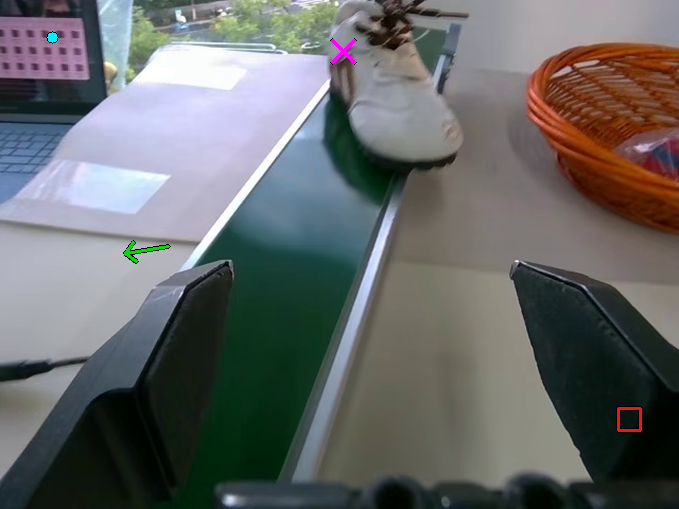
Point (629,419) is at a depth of 6 centimetres.
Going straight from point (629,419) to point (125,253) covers 29 centimetres.
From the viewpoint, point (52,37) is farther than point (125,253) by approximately 29 centimetres.
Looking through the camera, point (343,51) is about 30 centimetres away.
